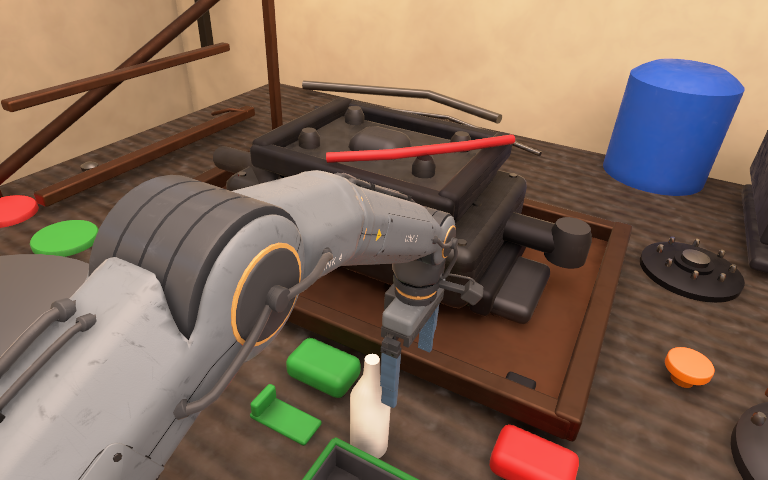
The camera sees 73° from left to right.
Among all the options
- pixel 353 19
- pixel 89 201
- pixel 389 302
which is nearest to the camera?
pixel 389 302

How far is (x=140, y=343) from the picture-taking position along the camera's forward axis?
265mm

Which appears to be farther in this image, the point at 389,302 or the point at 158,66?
the point at 158,66

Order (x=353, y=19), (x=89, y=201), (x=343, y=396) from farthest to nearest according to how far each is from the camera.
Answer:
(x=353, y=19) → (x=89, y=201) → (x=343, y=396)

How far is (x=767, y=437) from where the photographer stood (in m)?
0.95

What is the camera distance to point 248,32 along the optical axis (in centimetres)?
321.1

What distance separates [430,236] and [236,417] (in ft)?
1.99

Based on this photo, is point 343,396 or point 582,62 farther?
point 582,62

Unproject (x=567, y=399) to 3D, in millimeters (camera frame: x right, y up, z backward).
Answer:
(336, -292, -952)

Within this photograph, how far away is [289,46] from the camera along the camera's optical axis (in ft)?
10.22

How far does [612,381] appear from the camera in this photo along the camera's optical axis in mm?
1112

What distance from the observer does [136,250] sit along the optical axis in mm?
291

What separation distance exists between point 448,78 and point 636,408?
81.46 inches

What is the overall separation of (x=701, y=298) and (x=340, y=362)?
963 mm

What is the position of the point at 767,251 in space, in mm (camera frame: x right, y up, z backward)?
(1080, -32, -1466)

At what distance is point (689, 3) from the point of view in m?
2.10

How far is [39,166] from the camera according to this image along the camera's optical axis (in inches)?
114.24

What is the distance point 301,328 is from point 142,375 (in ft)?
3.15

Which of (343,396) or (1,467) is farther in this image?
(343,396)

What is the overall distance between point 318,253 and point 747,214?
1.76m

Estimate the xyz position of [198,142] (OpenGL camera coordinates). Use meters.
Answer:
(-0.738, 0.388, -2.072)

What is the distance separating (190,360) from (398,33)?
107.75 inches

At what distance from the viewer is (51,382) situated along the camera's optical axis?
9.73 inches
